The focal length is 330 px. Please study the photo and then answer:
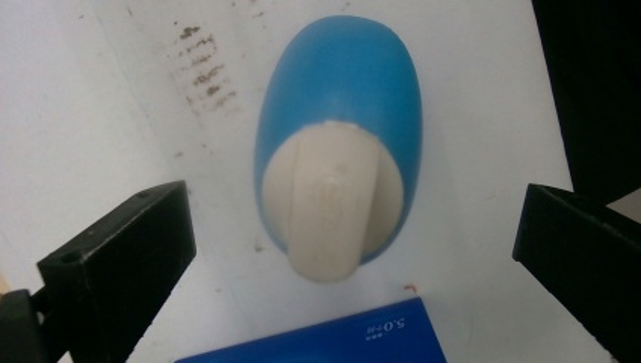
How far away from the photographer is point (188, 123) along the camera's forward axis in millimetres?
263

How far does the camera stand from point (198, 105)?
26.0 cm

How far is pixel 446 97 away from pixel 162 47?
0.220 meters

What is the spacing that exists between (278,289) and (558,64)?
28.4cm

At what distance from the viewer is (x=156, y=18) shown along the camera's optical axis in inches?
9.69

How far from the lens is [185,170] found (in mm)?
273

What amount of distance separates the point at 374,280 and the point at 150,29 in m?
0.270

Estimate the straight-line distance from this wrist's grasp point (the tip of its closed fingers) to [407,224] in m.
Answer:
0.172

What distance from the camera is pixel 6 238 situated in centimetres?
29.9

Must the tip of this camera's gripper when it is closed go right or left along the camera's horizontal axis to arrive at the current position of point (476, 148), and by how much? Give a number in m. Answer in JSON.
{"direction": "right", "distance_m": 0.112}

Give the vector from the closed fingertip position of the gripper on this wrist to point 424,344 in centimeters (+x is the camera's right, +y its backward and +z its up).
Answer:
(6.5, -12.1, -10.9)

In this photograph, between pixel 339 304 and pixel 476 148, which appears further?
pixel 339 304

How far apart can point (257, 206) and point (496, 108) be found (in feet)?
0.665

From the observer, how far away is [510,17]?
0.760ft

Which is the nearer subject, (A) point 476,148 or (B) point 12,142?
(A) point 476,148

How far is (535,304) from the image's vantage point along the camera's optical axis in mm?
282

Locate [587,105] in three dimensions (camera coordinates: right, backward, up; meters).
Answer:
(0.199, -0.243, 0.057)

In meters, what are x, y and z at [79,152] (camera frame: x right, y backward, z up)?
(-0.204, -0.275, 0.025)

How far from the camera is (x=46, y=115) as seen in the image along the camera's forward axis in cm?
26.9

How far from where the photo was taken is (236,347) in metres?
0.304

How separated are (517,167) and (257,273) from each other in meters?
0.232

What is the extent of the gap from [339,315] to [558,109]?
0.243 m

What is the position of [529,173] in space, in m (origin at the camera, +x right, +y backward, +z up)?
(0.165, -0.257, 0.007)

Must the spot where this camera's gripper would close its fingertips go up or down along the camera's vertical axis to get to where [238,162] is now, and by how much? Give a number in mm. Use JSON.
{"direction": "up", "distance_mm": 23}
